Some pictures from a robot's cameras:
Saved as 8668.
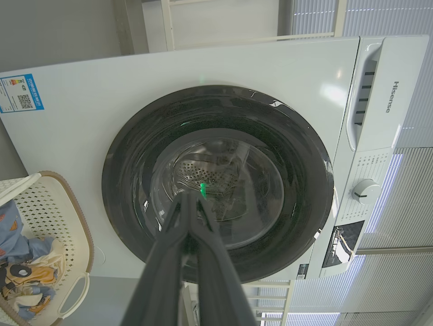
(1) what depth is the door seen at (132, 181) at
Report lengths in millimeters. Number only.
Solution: 423
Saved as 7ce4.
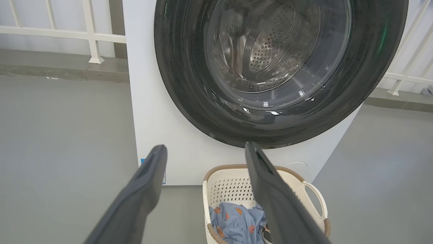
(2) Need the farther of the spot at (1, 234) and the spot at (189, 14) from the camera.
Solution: spot at (1, 234)
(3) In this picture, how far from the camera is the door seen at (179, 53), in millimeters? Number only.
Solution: 355
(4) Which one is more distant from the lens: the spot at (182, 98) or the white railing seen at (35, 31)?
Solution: white railing seen at (35, 31)
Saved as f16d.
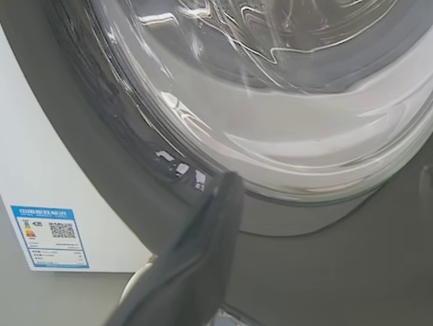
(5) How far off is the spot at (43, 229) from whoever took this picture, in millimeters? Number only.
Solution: 582
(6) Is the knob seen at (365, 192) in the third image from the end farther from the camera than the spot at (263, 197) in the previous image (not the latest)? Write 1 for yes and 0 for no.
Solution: 1
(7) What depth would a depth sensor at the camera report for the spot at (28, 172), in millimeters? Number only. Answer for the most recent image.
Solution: 526
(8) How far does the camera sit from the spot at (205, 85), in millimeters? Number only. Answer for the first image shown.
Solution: 342
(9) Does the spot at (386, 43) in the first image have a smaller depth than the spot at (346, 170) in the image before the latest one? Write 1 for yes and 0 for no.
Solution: 1
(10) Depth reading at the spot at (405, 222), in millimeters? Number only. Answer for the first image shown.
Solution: 1550
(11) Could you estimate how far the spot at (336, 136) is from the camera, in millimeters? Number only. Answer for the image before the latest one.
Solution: 564
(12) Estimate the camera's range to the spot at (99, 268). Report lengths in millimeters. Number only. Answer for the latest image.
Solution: 619
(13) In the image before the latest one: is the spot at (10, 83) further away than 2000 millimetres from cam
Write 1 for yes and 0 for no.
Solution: 0
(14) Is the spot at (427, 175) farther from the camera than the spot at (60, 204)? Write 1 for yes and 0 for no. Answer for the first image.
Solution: 1
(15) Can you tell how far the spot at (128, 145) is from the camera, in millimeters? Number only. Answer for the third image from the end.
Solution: 386
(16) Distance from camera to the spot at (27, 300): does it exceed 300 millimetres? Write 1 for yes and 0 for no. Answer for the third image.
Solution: 1
